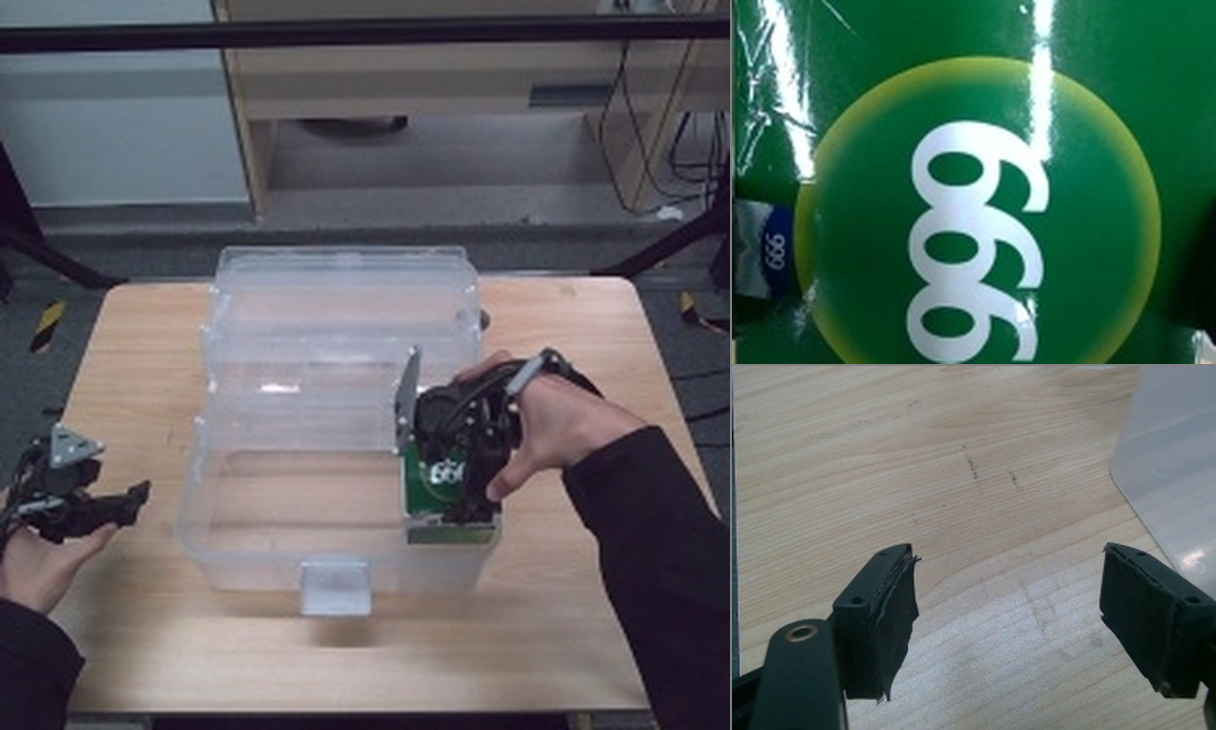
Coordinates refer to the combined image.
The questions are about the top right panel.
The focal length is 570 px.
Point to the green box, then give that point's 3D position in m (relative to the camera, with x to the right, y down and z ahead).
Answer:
[974,101], at (0.000, -0.012, 0.081)

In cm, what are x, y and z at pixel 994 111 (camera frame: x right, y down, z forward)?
(0.3, -1.0, 8.2)

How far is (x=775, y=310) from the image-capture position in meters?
0.087

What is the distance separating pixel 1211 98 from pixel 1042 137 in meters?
0.026

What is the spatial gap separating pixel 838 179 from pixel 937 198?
1.5 centimetres

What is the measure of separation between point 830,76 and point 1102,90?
3.9 centimetres

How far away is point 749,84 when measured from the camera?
0.080 meters

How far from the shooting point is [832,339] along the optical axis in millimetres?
88

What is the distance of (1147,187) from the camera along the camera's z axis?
0.288 ft

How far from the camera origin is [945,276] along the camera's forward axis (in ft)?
0.283

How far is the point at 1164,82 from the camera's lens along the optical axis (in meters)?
0.085

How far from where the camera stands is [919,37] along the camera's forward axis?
0.260 feet

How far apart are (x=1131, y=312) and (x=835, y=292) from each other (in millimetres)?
46

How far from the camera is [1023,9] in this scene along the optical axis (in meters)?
0.079

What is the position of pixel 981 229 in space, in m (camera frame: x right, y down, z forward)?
(0.001, 0.007, 0.085)
